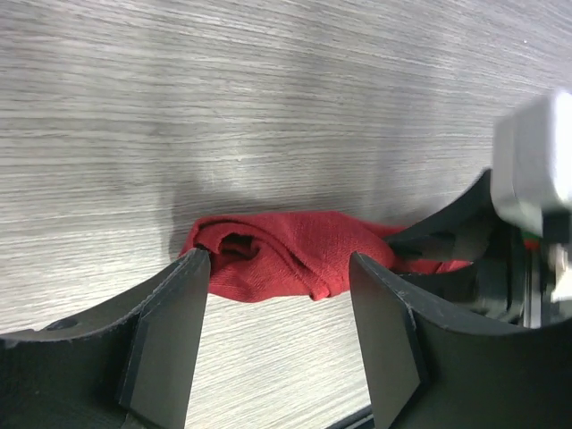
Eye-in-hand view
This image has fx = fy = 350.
What's the lateral misalignment of the dark red cloth napkin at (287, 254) relative to the jaws in m? -> Right 0.004 m.
how far in front of the tool tip is the dark red cloth napkin, along the approach
(in m) -> 0.025 m.
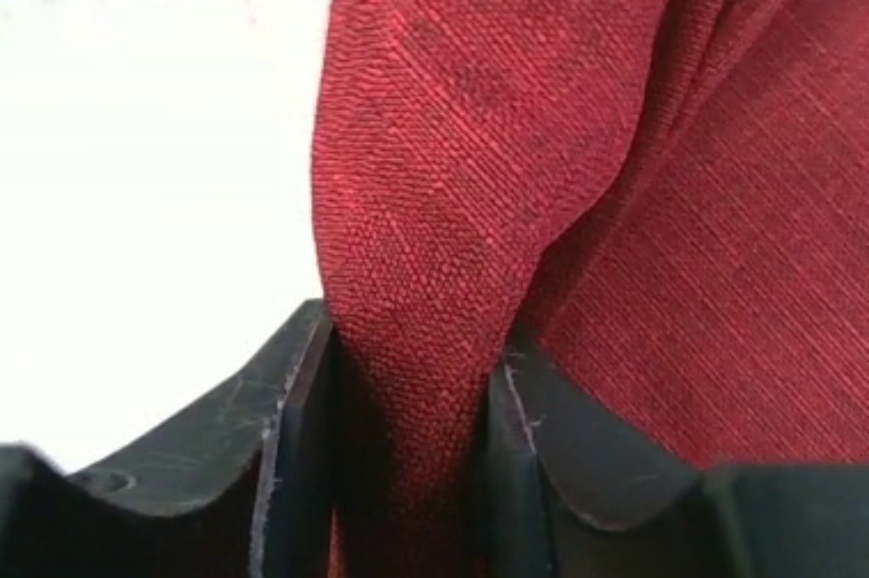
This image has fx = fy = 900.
What's the lateral misalignment of the dark red cloth napkin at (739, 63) relative to the jaws in m? -> Right 0.053 m.
how far in front of the tool tip is the dark red cloth napkin, along the approach
(in m) -> 0.030 m.
